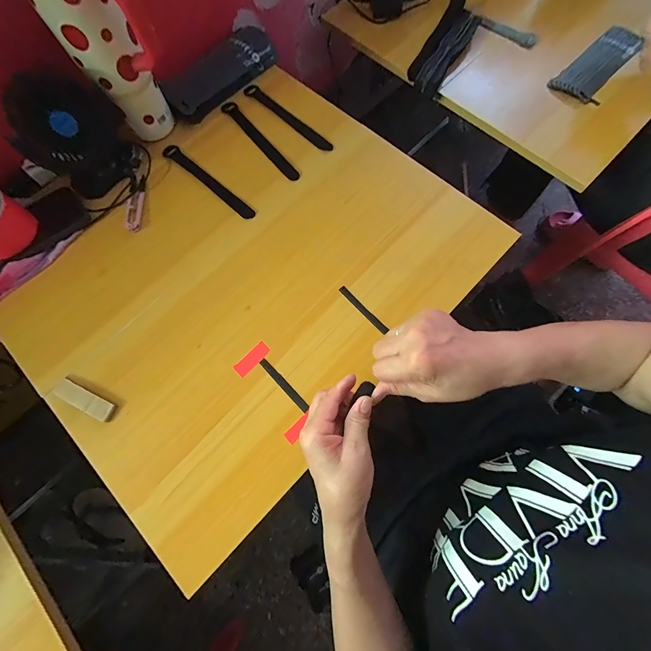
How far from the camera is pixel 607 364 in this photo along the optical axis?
0.291 metres

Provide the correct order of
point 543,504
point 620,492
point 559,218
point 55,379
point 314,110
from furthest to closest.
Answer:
point 559,218 → point 314,110 → point 55,379 → point 543,504 → point 620,492

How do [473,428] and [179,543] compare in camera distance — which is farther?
[473,428]

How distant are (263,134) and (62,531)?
43.84 inches

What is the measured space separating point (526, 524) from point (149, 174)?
643 millimetres

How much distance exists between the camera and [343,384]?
1.059ft

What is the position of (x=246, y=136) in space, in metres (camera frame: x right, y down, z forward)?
(-0.126, -0.303, 0.497)

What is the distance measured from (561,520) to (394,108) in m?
0.924

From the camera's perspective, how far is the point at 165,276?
18.07 inches

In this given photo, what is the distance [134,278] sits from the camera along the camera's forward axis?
45.5cm

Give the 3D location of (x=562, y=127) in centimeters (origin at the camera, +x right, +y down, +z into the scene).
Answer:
(45.3, -37.8, 59.3)

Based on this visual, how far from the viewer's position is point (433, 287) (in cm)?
47.7

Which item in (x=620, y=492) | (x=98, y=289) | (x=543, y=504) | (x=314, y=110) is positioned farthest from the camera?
(x=314, y=110)

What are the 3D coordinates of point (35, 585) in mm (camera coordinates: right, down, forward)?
(-360, 323, 386)

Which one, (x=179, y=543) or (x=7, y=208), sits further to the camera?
(x=7, y=208)

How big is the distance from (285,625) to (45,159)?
3.572 ft

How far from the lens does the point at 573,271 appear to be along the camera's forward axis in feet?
3.314

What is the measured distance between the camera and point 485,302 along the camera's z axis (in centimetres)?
80.5

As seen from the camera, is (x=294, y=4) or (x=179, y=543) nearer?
(x=179, y=543)

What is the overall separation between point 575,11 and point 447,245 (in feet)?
2.514

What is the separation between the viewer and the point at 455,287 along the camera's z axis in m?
0.466

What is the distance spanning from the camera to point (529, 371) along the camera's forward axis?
0.277m

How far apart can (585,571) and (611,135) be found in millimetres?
725
